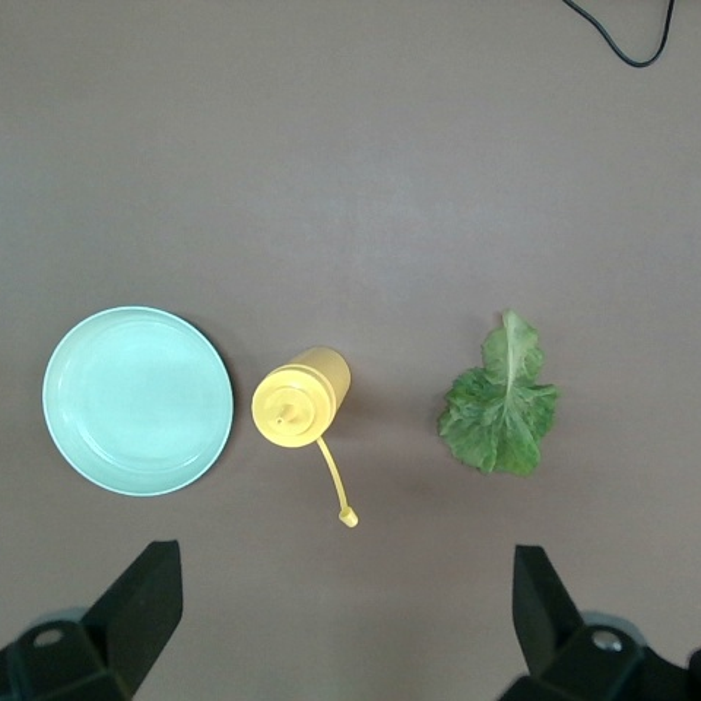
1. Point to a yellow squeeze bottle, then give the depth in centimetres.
(x=301, y=402), 42 cm
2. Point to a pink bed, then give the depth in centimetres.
I can't spot any pink bed.
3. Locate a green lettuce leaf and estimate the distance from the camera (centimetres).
(x=503, y=411), 58 cm
